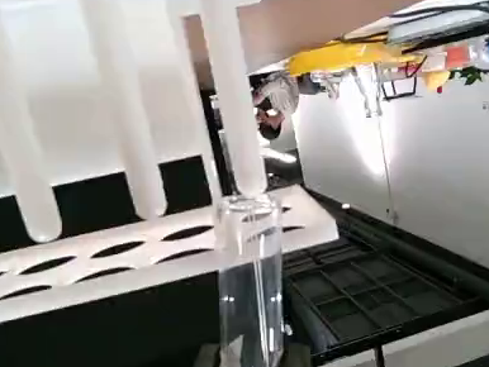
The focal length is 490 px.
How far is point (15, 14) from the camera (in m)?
0.152
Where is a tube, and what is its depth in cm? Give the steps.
Pixel: (247, 222)
Edges: (221, 351), (281, 350)
Apparent span = √((281 - 221)² + (351 - 350)²) = 60 px
Actual span ≈ 1.7 cm
Depth = focal length × actual span / apparent span = 490 × 1.7 / 60 = 13.9 cm
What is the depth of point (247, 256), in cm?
13.6
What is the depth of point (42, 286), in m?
0.161
